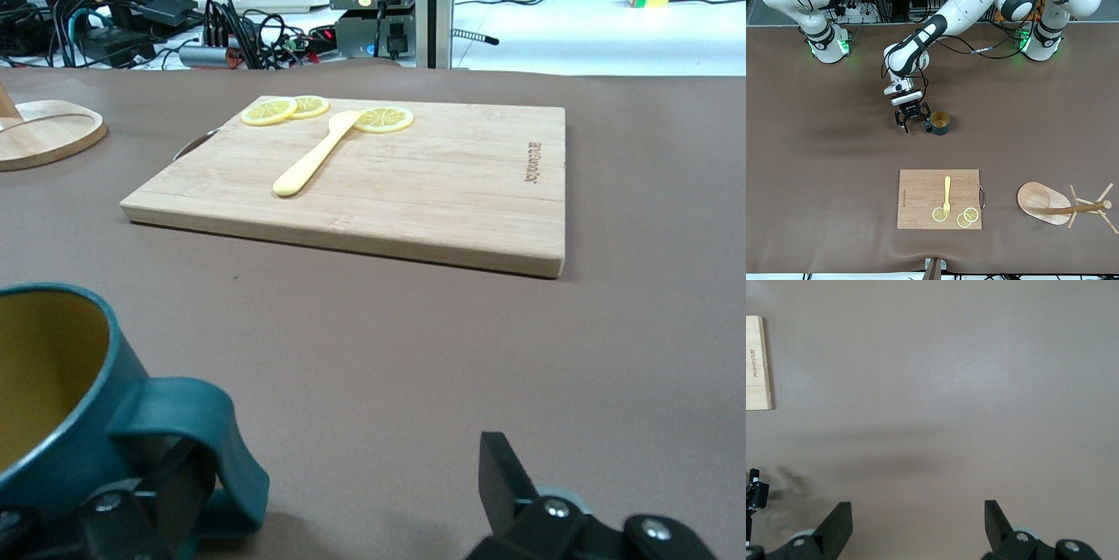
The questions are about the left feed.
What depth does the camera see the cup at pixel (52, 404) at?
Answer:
17.0 cm
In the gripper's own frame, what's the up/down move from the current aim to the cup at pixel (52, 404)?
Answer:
1.6 cm up
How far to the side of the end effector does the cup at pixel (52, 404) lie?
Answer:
11.3 cm to the left
